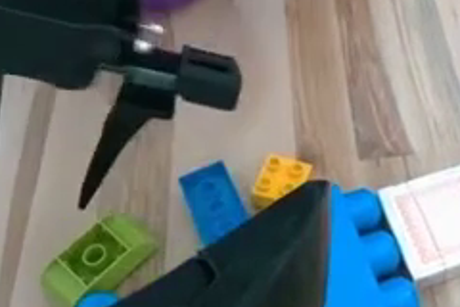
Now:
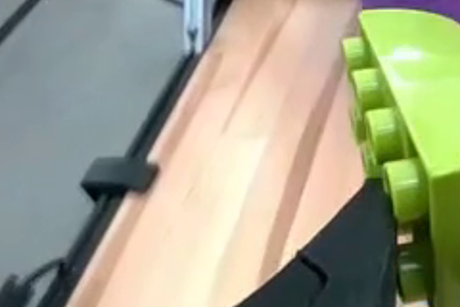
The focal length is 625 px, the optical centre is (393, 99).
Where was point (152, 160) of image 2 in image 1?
out of view
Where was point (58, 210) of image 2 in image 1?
out of view
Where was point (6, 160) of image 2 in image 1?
out of view
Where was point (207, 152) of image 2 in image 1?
out of view
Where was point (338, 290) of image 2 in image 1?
on the gripper
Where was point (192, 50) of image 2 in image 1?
out of view
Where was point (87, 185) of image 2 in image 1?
out of view
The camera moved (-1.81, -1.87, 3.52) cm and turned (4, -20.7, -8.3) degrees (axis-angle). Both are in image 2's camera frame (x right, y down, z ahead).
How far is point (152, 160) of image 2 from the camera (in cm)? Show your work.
In image 1: out of view, so can't triangulate
Depth by eye: about 50.4 cm
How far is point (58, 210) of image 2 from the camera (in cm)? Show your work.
In image 1: out of view, so can't triangulate
Depth by eye: about 158.7 cm
